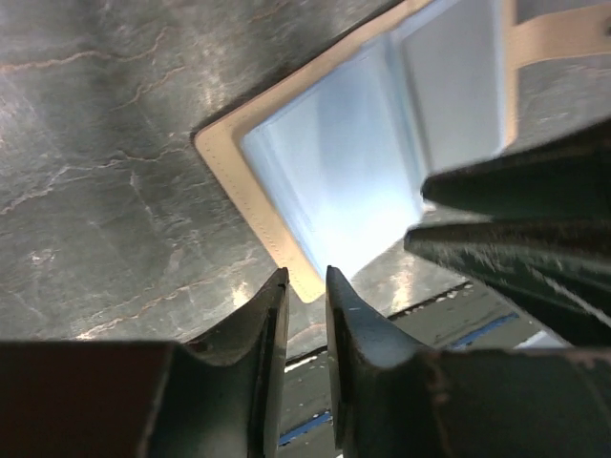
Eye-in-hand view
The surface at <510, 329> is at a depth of 340 mm.
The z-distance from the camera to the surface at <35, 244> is 121 mm.
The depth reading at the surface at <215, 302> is 167 mm.
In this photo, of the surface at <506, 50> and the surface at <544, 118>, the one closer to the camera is the surface at <506, 50>.
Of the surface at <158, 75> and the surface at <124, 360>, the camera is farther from the surface at <158, 75>.
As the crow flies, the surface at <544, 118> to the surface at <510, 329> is 197 mm.
